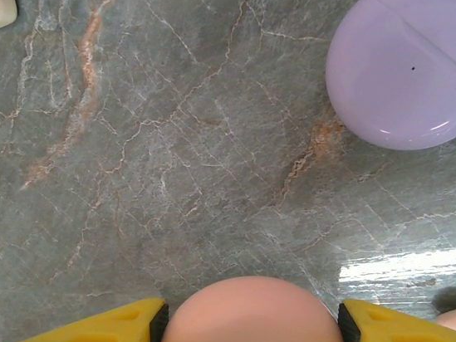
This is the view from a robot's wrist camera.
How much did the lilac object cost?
Can't tell from the photo.

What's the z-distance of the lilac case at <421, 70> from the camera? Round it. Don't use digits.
Nine centimetres

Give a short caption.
A rounded pink object sits between yellow gripper fingers over a grey veined surface, with a smooth lilac object at the top right.

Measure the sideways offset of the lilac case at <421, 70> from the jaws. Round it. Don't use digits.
Right: five centimetres

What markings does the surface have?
Rusty-brown and pale veins.

